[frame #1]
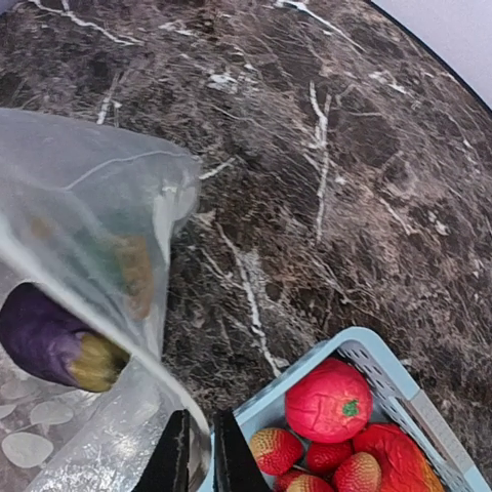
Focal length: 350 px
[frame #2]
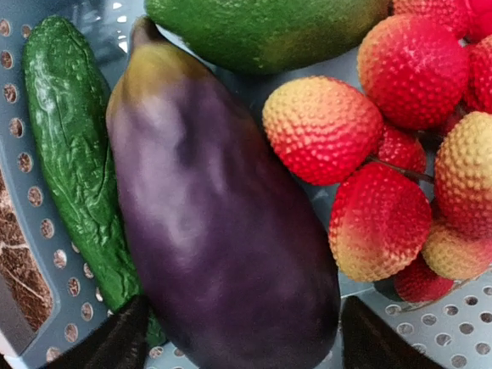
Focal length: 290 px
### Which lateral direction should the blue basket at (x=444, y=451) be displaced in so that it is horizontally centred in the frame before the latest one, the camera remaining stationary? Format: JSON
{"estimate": "left"}

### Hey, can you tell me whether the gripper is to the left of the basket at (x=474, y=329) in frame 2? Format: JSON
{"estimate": true}

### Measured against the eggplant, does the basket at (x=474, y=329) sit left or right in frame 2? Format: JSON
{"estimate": "right"}

